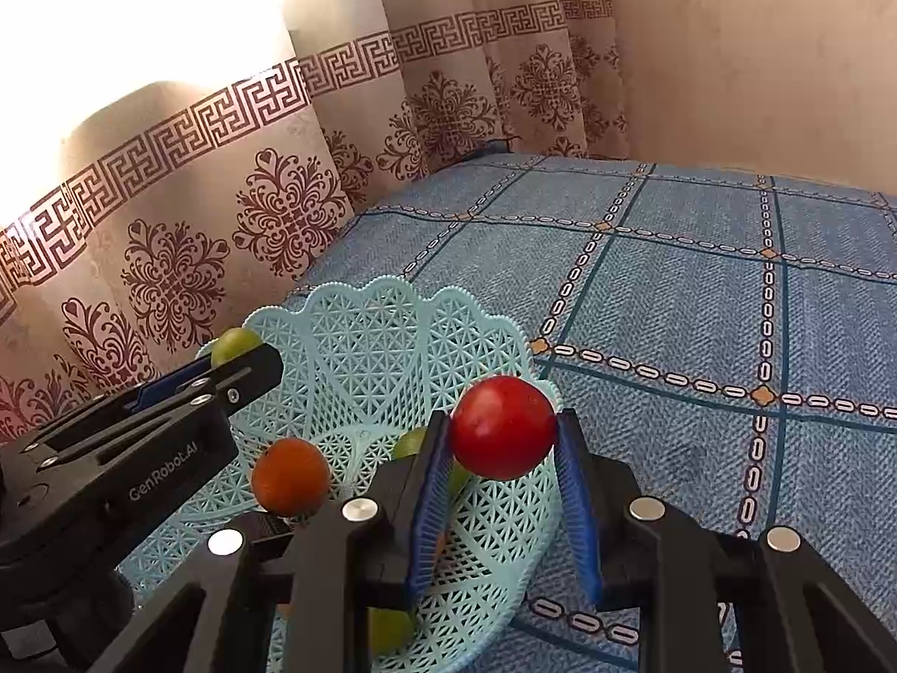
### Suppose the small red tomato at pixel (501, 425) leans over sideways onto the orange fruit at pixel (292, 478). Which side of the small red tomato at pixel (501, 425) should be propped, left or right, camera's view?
left

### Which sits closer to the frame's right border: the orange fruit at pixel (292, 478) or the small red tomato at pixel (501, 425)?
the small red tomato

